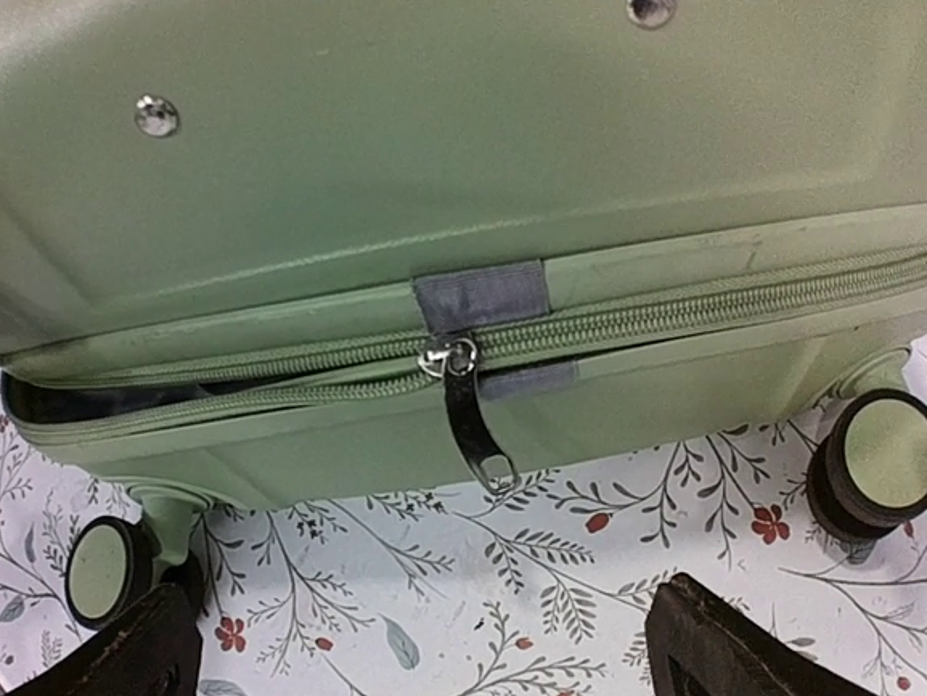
Compute the up-down displacement of the luggage located at (289, 229) from the gripper's pointing axis in the gripper's own frame. Report lengths in cm. A rough figure will do.
Answer: 6 centimeters up
Please estimate how far the luggage located at (289, 229) lies ahead of the gripper tips along its pointing axis. Report lengths in cm. A rough figure will do.
Answer: 6 centimeters
How far in the gripper's pointing direction does the wheel located at (868, 470) lie beyond the fingertips? Report lengths in cm. A rough figure will do.
Answer: 6 centimeters
